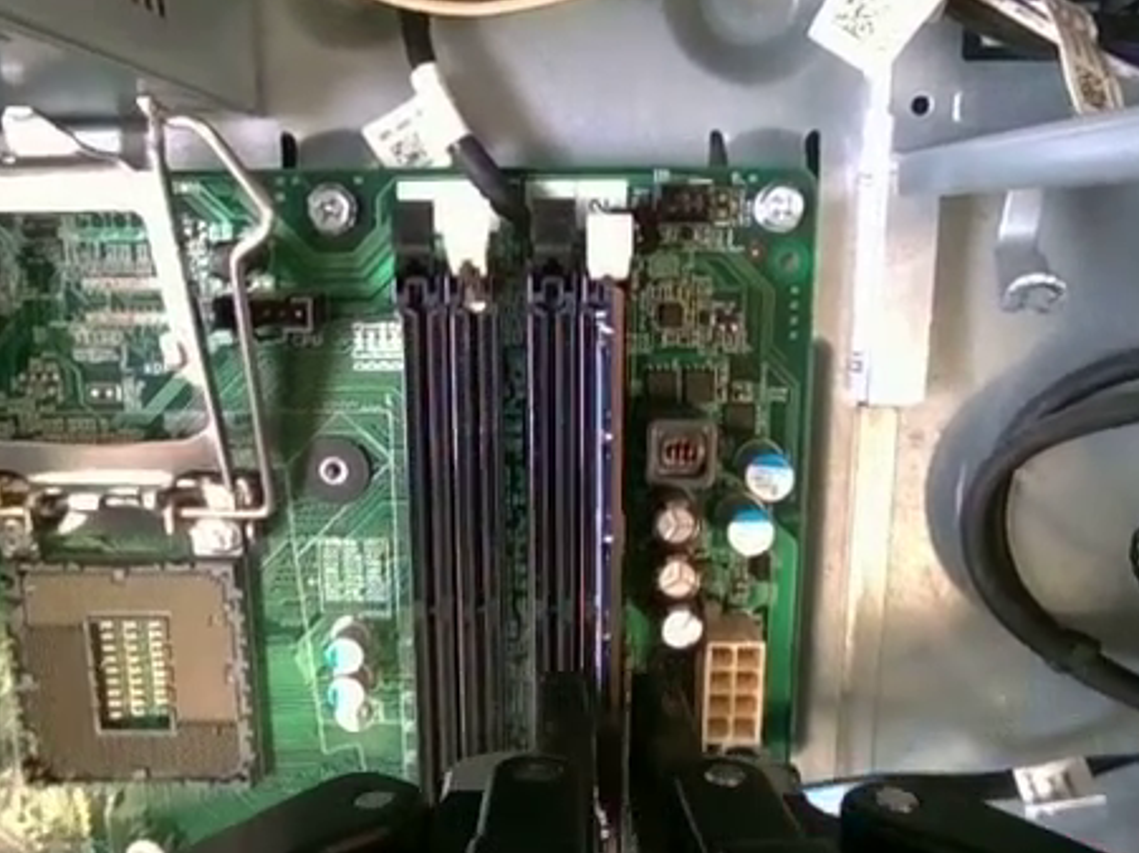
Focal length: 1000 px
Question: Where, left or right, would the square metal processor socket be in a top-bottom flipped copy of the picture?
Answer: left

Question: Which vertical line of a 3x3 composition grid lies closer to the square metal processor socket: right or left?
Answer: left

